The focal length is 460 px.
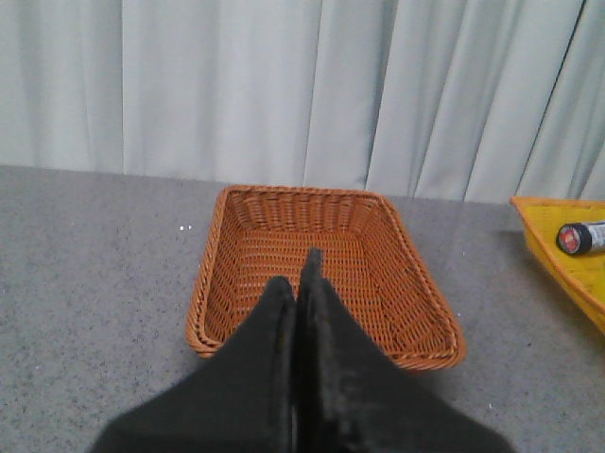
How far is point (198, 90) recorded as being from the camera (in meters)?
0.759

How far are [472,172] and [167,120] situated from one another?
54.7 cm

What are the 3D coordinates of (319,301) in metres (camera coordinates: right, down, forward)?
(0.004, 0.021, 0.103)

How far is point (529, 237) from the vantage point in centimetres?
66.0

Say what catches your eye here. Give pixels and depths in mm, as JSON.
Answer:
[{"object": "brown basket", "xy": [416, 312], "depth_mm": 477}]

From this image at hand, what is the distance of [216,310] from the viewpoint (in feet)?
1.514

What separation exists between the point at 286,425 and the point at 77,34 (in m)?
0.783

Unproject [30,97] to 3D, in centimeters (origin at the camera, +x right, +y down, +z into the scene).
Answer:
(-43.7, -17.3, 75.0)

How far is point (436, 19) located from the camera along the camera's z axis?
2.358 feet

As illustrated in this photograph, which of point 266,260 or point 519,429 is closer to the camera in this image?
point 519,429

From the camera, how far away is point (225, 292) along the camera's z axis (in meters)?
0.500

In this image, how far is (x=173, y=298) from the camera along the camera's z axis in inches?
20.69

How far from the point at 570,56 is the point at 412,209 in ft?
1.148

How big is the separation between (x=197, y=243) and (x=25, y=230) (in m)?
0.225

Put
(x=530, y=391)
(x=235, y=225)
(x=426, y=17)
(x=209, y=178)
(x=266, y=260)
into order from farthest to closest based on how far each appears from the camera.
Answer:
1. (x=209, y=178)
2. (x=426, y=17)
3. (x=235, y=225)
4. (x=266, y=260)
5. (x=530, y=391)

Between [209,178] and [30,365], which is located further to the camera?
[209,178]

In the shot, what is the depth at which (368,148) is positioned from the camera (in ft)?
2.675

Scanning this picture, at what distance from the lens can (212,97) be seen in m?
0.767
